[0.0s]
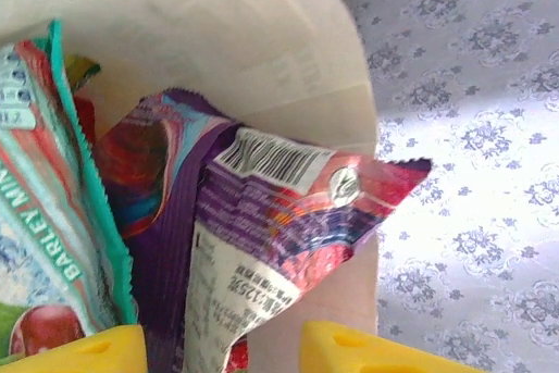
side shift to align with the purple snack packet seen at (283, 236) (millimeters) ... 16 to the right
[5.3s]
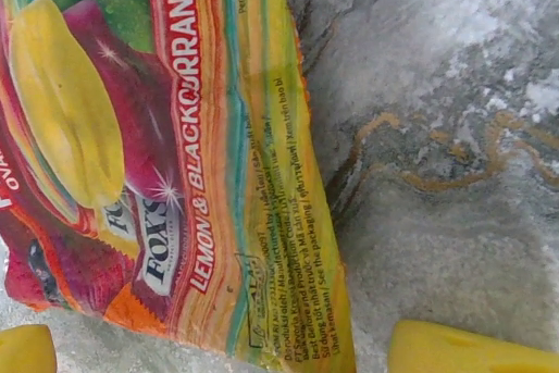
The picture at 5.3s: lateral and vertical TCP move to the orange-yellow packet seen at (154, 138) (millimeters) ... 15 to the left / 41 up
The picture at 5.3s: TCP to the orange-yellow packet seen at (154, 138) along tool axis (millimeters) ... 19
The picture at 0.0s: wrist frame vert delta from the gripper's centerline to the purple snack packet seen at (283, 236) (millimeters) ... 12 up
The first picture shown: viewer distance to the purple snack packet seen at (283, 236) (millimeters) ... 110
